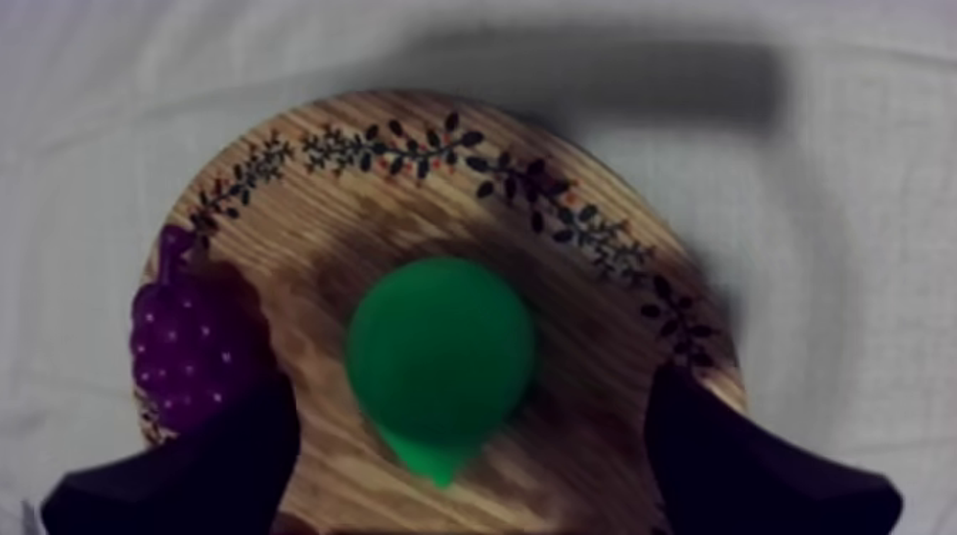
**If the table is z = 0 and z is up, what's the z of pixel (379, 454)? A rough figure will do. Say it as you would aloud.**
Zero centimetres.

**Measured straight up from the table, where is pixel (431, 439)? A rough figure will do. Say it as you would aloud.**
Five centimetres.

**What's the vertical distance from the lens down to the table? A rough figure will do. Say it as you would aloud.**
Twenty-one centimetres.

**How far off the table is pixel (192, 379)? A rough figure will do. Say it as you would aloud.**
Five centimetres.

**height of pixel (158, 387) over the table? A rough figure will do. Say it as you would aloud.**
Five centimetres.

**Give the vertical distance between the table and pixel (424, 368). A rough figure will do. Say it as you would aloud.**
Five centimetres.

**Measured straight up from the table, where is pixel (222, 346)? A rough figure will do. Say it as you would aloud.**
Three centimetres.

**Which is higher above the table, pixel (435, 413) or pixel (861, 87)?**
Pixel (435, 413).

